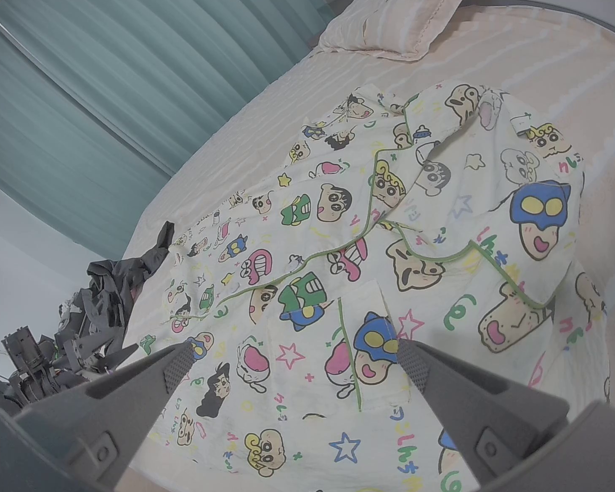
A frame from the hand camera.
Question: Please tell me the depth of the point at (377, 368) as seen from the camera. Round it. Reply in plain English.
Answer: Looks like 0.14 metres.

Question: distance camera the point at (418, 156)
Round it. Reply in plain English.
Answer: That's 0.20 metres.

Question: Out of the point at (151, 341) and the point at (94, 195), which one is the farther away? Reply in plain English.
Answer: The point at (94, 195) is the farther one.

Question: distance from camera to the point at (473, 150)? Round it. Reply in plain English.
Answer: Maybe 0.16 metres.

Question: Tell me the distance from the viewpoint to the point at (351, 94). Round it. Reply in plain English.
Answer: 0.29 metres.

Question: distance from camera to the point at (271, 49)? Round it. Reply in plain English.
Answer: Depth: 1.06 metres.

